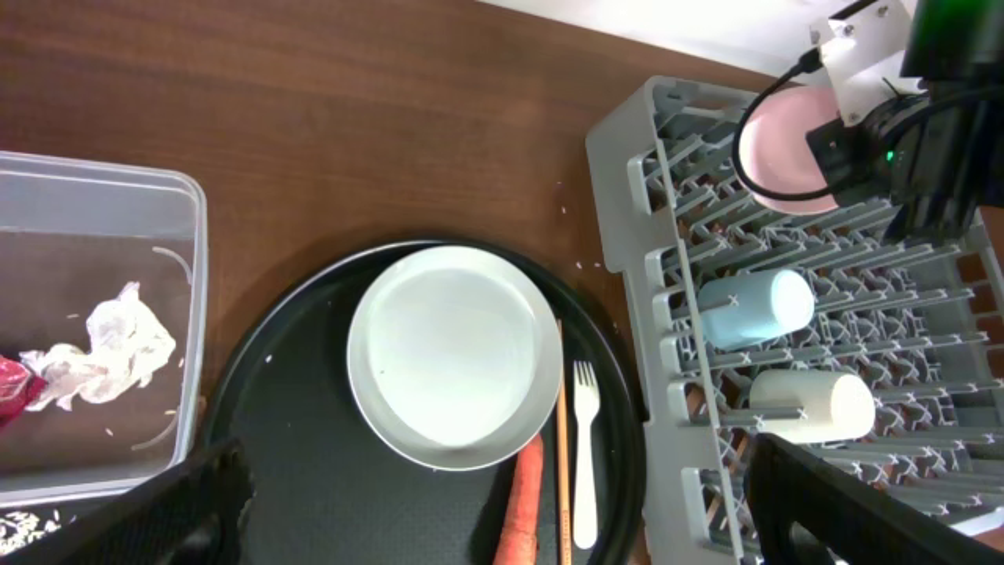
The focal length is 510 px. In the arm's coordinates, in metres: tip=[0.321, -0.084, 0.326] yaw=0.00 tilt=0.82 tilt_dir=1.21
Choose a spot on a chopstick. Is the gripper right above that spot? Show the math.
Chopstick: at (562, 405)
Where the gripper would land: (346, 445)
Offset right in the picture ≈ 0.184 m
Offset up in the picture ≈ 0.035 m
Picture right, in the arm's axes = (cos(yaw), sin(yaw)) = (cos(0.00), sin(0.00)) = (1.000, 0.000)
Picture up, in the arm's axes = (-sin(yaw), cos(yaw)) = (0.000, 1.000)
Move = offset right · picture right + offset up · picture up = 0.184 · (1.000, 0.000) + 0.035 · (0.000, 1.000) = (0.184, 0.035) m
Goal = tip + move = (0.321, -0.084) + (0.184, 0.035) = (0.505, -0.049) m
Distance to move = √(0.184² + 0.035²) = 0.187 m
Lined up (within 0.02 m)? 0.187 ≥ 0.02, so no
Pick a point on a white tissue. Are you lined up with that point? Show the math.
White tissue: at (96, 375)
Where the gripper would land: (346, 445)
Offset right in the picture ≈ -0.164 m
Offset up in the picture ≈ 0.043 m
Picture right, in the arm's axes = (cos(yaw), sin(yaw)) = (cos(0.00), sin(0.00)) = (1.000, 0.000)
Picture up, in the arm's axes = (-sin(yaw), cos(yaw)) = (0.000, 1.000)
Move = offset right · picture right + offset up · picture up = -0.164 · (1.000, 0.000) + 0.043 · (0.000, 1.000) = (-0.164, 0.043) m
Goal = tip + move = (0.321, -0.084) + (-0.164, 0.043) = (0.157, -0.041) m
Distance to move = √((-0.164)² + 0.043²) = 0.170 m
Lined up (within 0.02 m)? 0.170 ≥ 0.02, so no
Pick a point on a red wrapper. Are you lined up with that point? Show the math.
Red wrapper: at (22, 385)
Where the gripper would land: (346, 445)
Offset right in the picture ≈ -0.203 m
Offset up in the picture ≈ 0.036 m
Picture right, in the arm's axes = (cos(yaw), sin(yaw)) = (cos(0.00), sin(0.00)) = (1.000, 0.000)
Picture up, in the arm's axes = (-sin(yaw), cos(yaw)) = (0.000, 1.000)
Move = offset right · picture right + offset up · picture up = -0.203 · (1.000, 0.000) + 0.036 · (0.000, 1.000) = (-0.203, 0.036) m
Goal = tip + move = (0.321, -0.084) + (-0.203, 0.036) = (0.118, -0.048) m
Distance to move = √((-0.203)² + 0.036²) = 0.206 m
Lined up (within 0.02 m)? 0.206 ≥ 0.02, so no
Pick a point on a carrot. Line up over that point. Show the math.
Carrot: at (513, 531)
Where the gripper would land: (346, 445)
Offset right in the picture ≈ 0.131 m
Offset up in the picture ≈ -0.064 m
Picture right, in the arm's axes = (cos(yaw), sin(yaw)) = (cos(0.00), sin(0.00)) = (1.000, 0.000)
Picture up, in the arm's axes = (-sin(yaw), cos(yaw)) = (0.000, 1.000)
Move = offset right · picture right + offset up · picture up = 0.131 · (1.000, 0.000) + (-0.064) · (0.000, 1.000) = (0.131, -0.064) m
Goal = tip + move = (0.321, -0.084) + (0.131, -0.064) = (0.452, -0.148) m
Distance to move = √(0.131² + (-0.064)²) = 0.146 m
Lined up already (within 0.02 m)? 0.146 ≥ 0.02, so no
